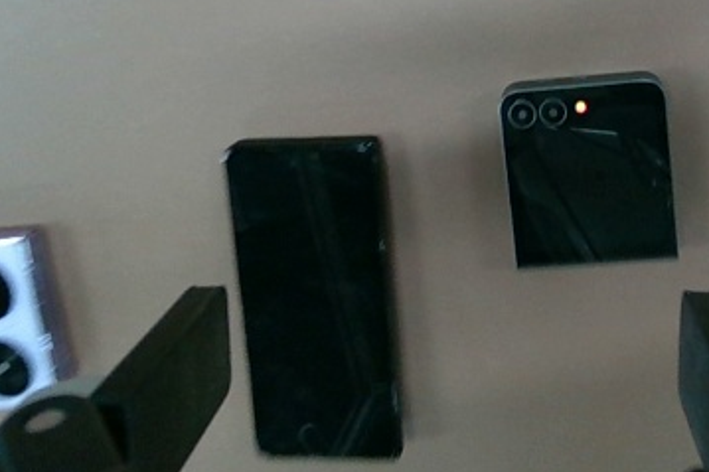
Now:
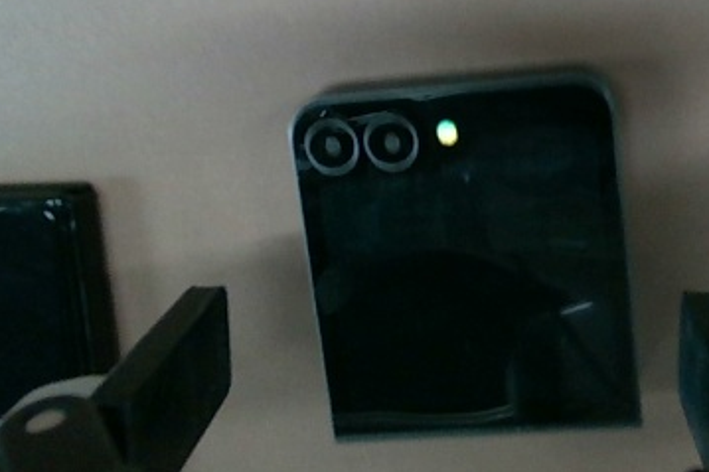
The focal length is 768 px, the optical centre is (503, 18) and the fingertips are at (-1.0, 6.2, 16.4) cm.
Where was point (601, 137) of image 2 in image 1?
[659, 108]
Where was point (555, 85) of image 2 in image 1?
[635, 83]
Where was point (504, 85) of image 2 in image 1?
[608, 82]
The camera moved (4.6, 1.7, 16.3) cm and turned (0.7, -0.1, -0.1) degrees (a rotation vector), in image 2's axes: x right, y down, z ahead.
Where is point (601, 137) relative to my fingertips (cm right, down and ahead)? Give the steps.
In image 1: (659, 108)
Lens distortion: small
With the camera's turn undone = (659, 108) rotated by (-0.7, 0.1, 0.1) degrees = (660, 118)
Shift in x = 660 - 601 = 59 px
Pixels from centre = 660 - 503 = 157 px
Depth = (focal length * move right - pixels from centre * move ahead) / shift = (768 * 4.6 - 157 * 16.3) / 59 = (3532.8 - 2559.1) / 59 = 973.7 / 59 = 16.5 cm
Right of the camera = (x - centre x) * depth / focal length = (601 - 503) * 16.5 / 768 = 2.1 cm
Down from the camera = (y - centre y) * depth / focal length = (137 - 18) * 16.5 / 768 = 2.6 cm
Offset = (right, down, depth) - fingertips = (2.1, 2.6, 16.5) - (-1.0, 6.2, 16.4) = (3.1, -3.6, 0.1) cm
Is that point where the fingertips would close? no
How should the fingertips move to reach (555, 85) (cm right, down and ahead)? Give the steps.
In image 1: (635, 83)
Lens distortion: small
With the camera's turn undone = (635, 83) rotated by (-0.7, 0.1, 0.1) degrees = (636, 93)
Shift in x = 636 - 555 = 81 px
Pixels from centre = 636 - 503 = 133 px
Depth = (focal length * move right - pixels from centre * move ahead) / shift = (768 * 4.6 - 133 * 16.3) / 81 = (3532.8 - 2167.9) / 81 = 1364.9 / 81 = 16.9 cm
Right of the camera = (x - centre x) * depth / focal length = (555 - 503) * 16.9 / 768 = 1.1 cm
Down from the camera = (y - centre y) * depth / focal length = (85 - 18) * 16.9 / 768 = 1.5 cm
Offset = (right, down, depth) - fingertips = (1.1, 1.5, 16.9) - (-1.0, 6.2, 16.4) = (2.1, -4.7, 0.5) cm
Is that point where the fingertips would close? no
